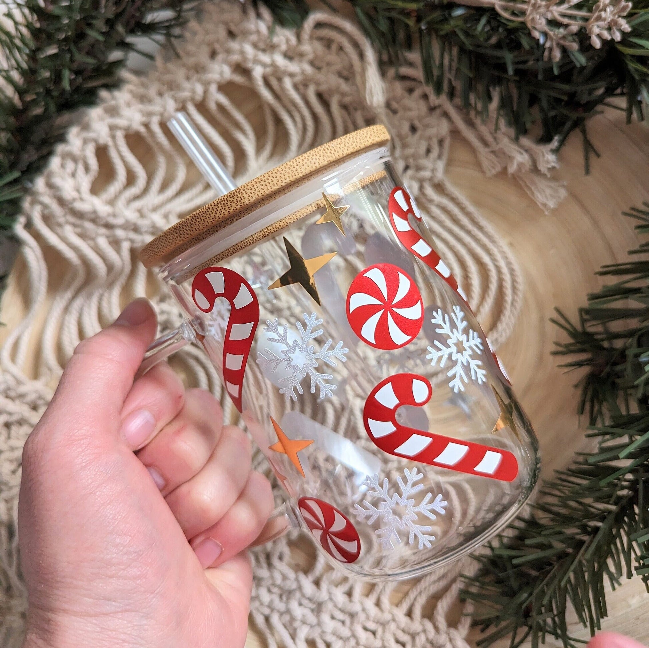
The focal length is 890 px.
What does the glass mug seen at (351, 362) measure across?

75 mm

Find the distance between the clear plastic straw seen at (200, 153) and the camera.

299 mm

How much length does the wooden lid seen at (258, 194) have?

76 mm

